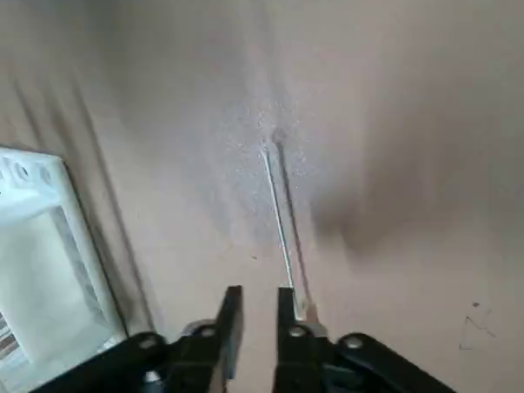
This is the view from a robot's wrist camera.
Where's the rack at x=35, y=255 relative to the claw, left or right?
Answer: Left.
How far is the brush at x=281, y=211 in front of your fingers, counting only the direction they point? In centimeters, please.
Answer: ~2.6 centimeters.
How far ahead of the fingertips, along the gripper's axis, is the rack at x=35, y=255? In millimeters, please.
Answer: ~121 millimeters.
